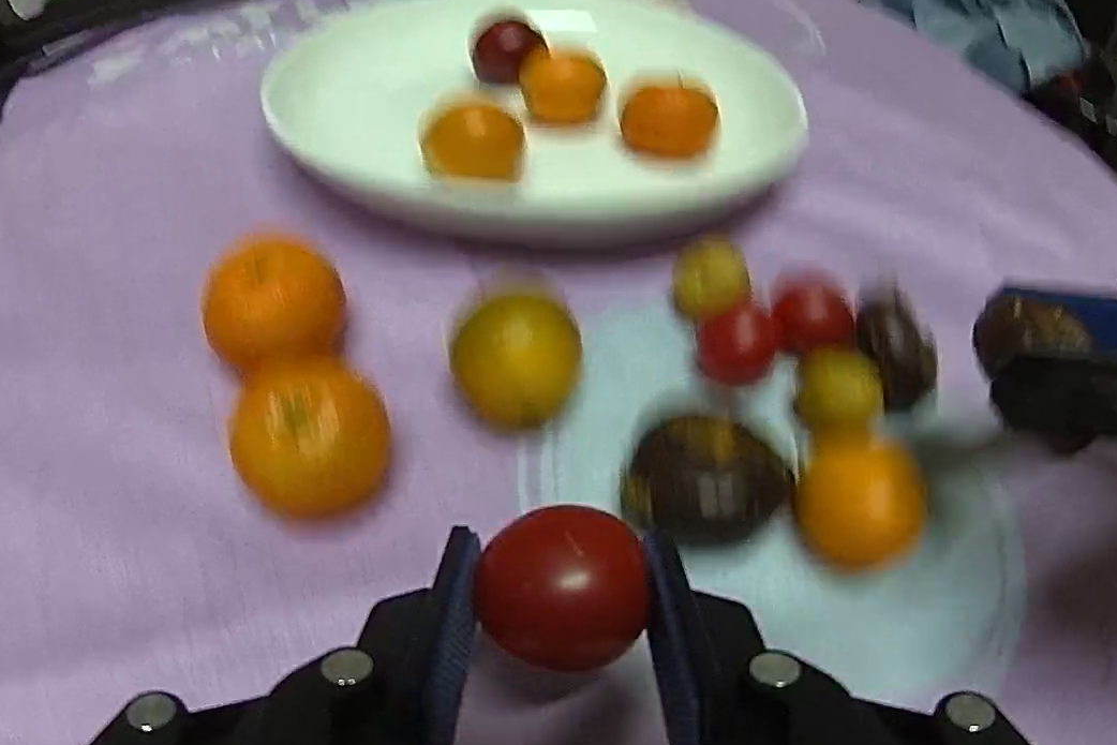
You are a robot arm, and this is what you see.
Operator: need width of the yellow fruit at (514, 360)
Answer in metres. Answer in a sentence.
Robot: I'd estimate 0.037 m.
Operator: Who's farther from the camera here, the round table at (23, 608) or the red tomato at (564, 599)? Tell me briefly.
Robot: The round table.
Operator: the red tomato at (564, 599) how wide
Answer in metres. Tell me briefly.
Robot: 0.029 m or so.
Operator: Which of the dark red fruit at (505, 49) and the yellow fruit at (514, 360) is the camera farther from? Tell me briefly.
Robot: Farther: the dark red fruit
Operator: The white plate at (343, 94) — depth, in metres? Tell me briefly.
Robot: Around 0.299 m.
